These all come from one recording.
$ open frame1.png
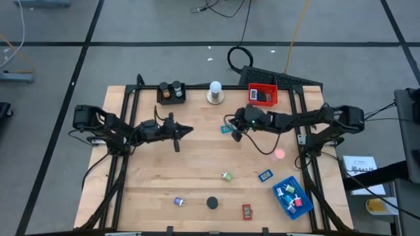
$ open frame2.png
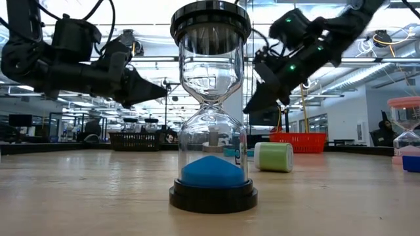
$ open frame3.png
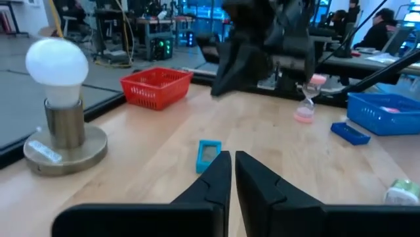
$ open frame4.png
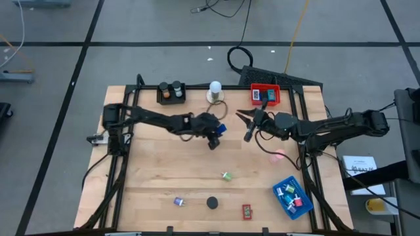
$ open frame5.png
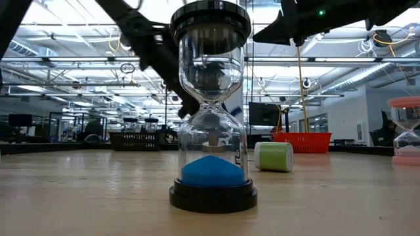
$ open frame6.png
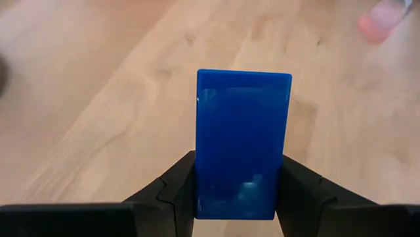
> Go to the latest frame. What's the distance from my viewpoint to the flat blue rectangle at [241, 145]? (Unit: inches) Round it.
3 in.
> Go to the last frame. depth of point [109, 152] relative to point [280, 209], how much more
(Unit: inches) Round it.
3 in.
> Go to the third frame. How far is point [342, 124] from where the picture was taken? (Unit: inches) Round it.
17 in.
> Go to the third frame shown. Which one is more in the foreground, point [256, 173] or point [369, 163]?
Point [256, 173].
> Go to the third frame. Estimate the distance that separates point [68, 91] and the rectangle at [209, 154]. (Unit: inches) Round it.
8 in.
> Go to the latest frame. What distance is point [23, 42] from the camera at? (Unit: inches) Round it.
8 in.
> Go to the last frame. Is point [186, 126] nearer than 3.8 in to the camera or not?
No.
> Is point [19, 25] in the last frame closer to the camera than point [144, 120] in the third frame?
Yes.
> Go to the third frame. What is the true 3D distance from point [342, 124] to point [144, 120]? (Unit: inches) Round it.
16 in.
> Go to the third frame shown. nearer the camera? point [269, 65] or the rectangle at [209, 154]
Point [269, 65].
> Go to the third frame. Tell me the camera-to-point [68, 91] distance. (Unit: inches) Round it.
10 in.
